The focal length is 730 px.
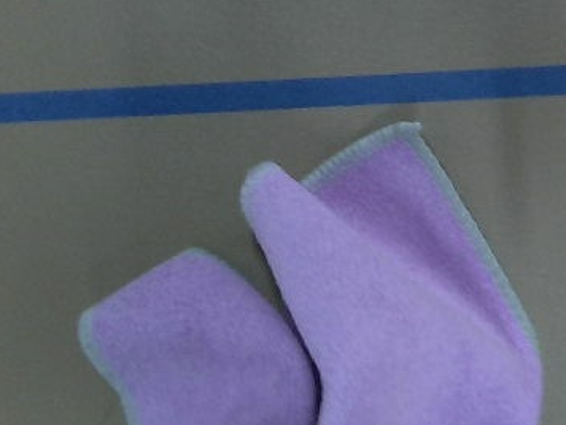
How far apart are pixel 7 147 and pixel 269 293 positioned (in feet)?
0.34

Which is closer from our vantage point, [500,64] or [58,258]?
[500,64]

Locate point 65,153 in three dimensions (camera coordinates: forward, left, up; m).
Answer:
(0.268, 0.075, 0.021)

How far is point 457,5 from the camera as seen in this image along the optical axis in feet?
0.80

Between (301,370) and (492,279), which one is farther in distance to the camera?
(492,279)

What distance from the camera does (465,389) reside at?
221 millimetres

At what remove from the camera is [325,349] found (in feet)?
0.64

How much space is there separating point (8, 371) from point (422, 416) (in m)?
0.15

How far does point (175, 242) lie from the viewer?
26.7cm

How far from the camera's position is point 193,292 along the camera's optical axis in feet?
0.81

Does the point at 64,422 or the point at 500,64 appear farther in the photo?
the point at 64,422

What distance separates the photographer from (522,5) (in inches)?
9.53

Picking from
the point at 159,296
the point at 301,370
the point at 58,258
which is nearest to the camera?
the point at 301,370

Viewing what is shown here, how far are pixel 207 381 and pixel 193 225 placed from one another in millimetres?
54

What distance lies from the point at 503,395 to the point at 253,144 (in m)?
0.12

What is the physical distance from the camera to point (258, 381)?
0.769ft

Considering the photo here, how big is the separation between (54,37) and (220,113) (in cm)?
6.2

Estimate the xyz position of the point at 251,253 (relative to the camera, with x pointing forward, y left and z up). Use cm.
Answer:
(26.4, 1.1, -1.5)

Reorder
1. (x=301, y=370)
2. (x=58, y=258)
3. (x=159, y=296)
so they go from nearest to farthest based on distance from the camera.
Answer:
(x=301, y=370)
(x=159, y=296)
(x=58, y=258)

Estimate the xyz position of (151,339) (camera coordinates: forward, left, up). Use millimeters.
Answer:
(251, 43, -42)

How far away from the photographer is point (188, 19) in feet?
0.84

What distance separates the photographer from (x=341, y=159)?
25.4cm
